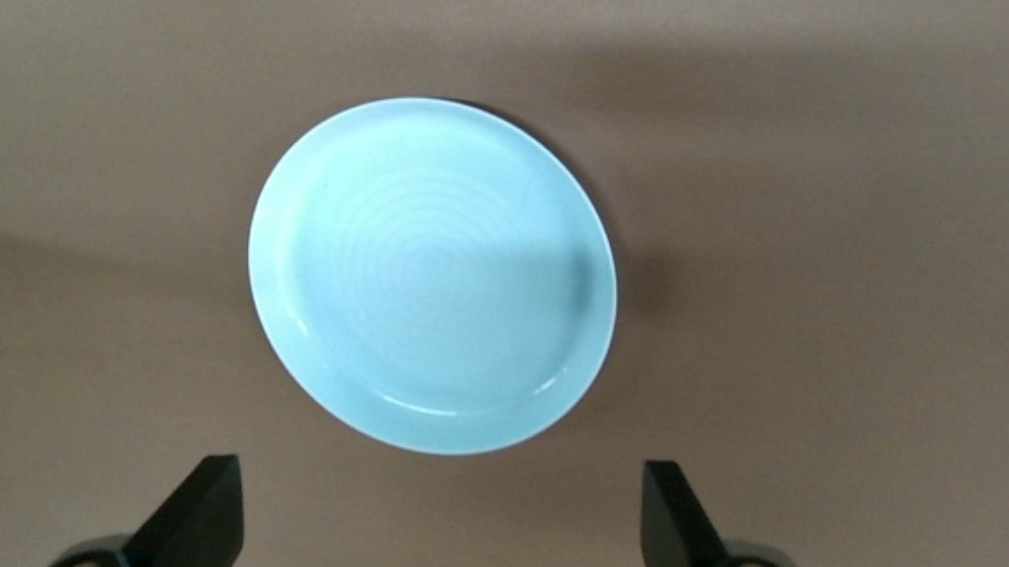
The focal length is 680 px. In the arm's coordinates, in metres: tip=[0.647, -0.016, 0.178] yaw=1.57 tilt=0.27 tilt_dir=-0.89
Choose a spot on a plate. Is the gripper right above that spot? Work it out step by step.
Plate: at (432, 263)
Going straight down, the gripper lands at: (543, 254)
Gap right in the picture ≈ -0.056 m
Gap up in the picture ≈ -0.008 m
Picture right, in the arm's axes = (cos(yaw), sin(yaw)) = (cos(1.57), sin(1.57)) = (0.001, 1.000)
Picture up, in the arm's axes = (-sin(yaw), cos(yaw)) = (-1.000, 0.001)
Move = gap right × picture right + gap up × picture up = -0.056 × (0.001, 1.000) + (-0.008) × (-1.000, 0.001) = (0.008, -0.056) m
Goal = tip + move = (0.647, -0.016) + (0.008, -0.056) = (0.655, -0.072) m
Distance to move = √(0.008² + (-0.056)²) = 0.057 m
Lined up (within 0.02 m)? 0.057 ≥ 0.02, so no
